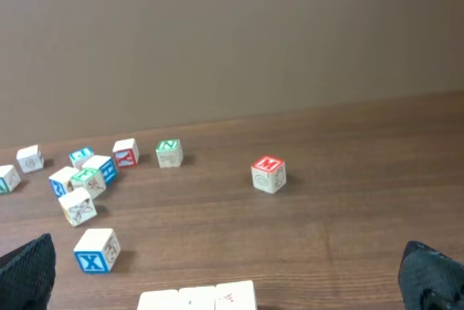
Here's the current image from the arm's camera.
the pale cube at column 96, row 250 width across ... 4.4 cm
depth at the pale cube at column 96, row 250 ... 33.7 cm
